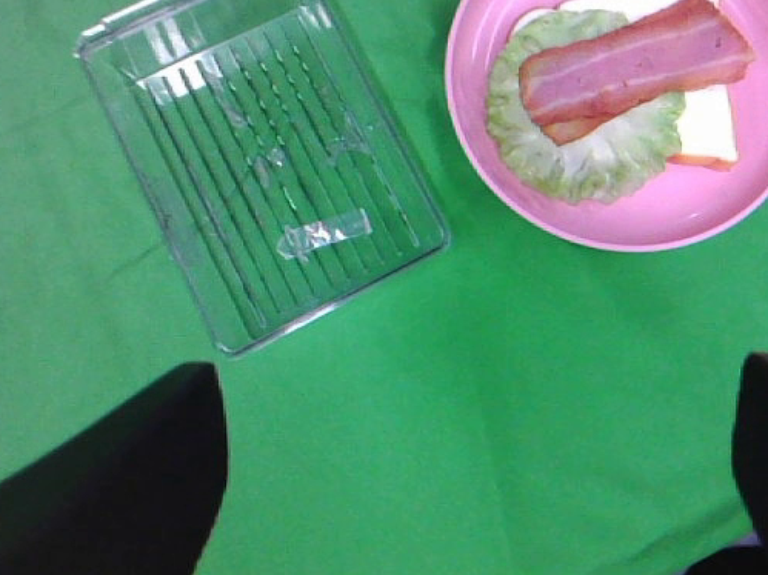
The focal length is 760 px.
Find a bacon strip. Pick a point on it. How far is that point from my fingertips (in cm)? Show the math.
Where the fingertips would meet: pixel (478, 411), depth ≈ 12.1 cm
Bacon strip: pixel (685, 46), depth ≈ 43.6 cm
Forward = object depth − fingertip depth = 43.6 − 12.1 = 31.5 cm
Right of the fingertips ≈ 11.8 cm
Down from the fingertips ≈ -12.6 cm
Distance = √(forward² + right² + down²) = √(31.5² + 11.8² + (-12.6)²) = 35.9 cm
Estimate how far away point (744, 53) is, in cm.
43.9
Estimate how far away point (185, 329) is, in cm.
43.2
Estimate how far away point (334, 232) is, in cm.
44.2
